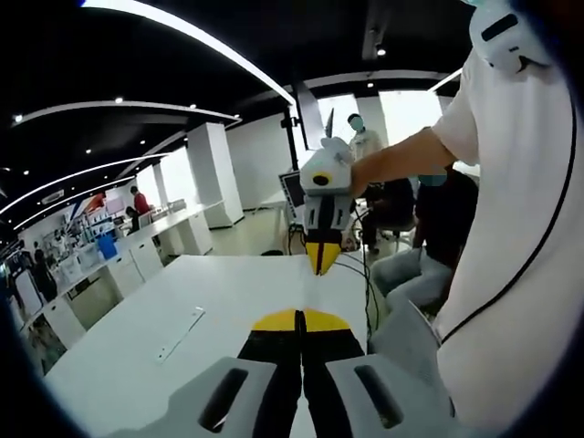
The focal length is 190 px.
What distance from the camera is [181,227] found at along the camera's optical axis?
3.002 metres

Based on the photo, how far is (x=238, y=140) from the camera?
4.865m

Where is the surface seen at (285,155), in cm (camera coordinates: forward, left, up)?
(471.4, 30.4, 161.1)

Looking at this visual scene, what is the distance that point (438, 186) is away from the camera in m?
0.749

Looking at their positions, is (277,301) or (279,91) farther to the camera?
(279,91)

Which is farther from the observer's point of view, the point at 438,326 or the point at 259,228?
the point at 259,228

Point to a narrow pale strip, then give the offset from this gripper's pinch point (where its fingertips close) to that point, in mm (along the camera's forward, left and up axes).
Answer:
(180, 333), offset (378, 413, -357)

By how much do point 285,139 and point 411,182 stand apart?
11.693ft

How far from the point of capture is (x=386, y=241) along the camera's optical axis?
2.164 m

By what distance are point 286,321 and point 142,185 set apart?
7418mm

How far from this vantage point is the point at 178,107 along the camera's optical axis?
8.294 ft

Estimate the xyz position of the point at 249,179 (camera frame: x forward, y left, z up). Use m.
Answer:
(5.090, 1.300, 1.086)

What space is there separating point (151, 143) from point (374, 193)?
6.049 m

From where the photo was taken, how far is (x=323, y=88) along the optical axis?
3713 mm

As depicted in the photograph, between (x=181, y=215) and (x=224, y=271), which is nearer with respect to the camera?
(x=224, y=271)

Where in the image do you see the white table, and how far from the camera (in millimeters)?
(228, 283), 802 millimeters

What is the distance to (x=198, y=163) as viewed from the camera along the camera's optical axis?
414.7cm

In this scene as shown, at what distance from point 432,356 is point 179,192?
6.143 metres

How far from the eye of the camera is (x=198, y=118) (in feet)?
11.942

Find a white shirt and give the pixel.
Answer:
[520, 228]
